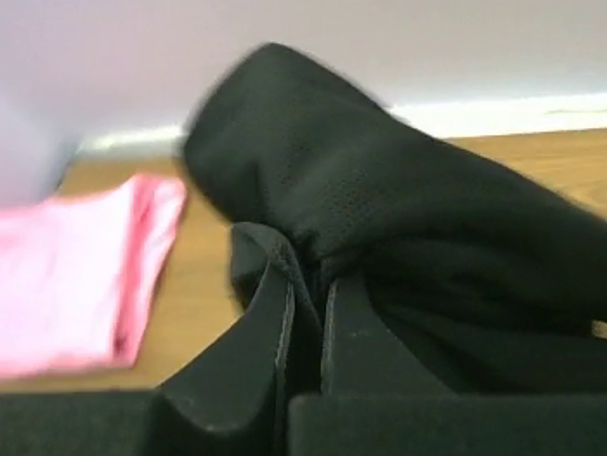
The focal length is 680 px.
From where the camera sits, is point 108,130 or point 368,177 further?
point 108,130

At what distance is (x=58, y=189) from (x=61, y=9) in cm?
31.0

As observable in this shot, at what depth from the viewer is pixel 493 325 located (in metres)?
0.15

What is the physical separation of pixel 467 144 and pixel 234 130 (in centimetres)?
45.7

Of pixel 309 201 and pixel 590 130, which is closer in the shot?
pixel 309 201

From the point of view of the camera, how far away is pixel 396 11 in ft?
1.76

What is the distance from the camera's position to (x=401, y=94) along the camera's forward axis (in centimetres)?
63.4

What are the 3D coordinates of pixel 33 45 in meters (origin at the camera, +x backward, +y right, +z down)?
(-0.746, -0.293, -0.199)

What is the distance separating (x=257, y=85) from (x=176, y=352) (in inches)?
20.14

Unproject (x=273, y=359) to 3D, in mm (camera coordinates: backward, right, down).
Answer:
(-91, -4, 17)

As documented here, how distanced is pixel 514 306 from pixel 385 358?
0.247 ft

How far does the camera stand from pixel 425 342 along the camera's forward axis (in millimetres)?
146

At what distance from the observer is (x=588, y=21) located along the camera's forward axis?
487mm

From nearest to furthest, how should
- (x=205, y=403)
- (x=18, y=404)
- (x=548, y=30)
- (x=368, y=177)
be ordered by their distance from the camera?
(x=18, y=404)
(x=205, y=403)
(x=368, y=177)
(x=548, y=30)

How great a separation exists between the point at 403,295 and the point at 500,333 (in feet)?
0.09

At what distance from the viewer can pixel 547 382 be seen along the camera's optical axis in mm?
152

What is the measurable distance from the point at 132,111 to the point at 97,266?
205mm

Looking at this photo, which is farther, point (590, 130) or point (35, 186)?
point (35, 186)

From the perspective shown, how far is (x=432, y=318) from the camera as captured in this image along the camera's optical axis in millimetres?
148

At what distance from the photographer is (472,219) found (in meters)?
0.14

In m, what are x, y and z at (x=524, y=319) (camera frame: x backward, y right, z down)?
(-0.158, 0.052, 0.021)

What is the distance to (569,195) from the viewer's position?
20.49 inches

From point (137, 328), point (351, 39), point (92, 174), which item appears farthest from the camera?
point (92, 174)
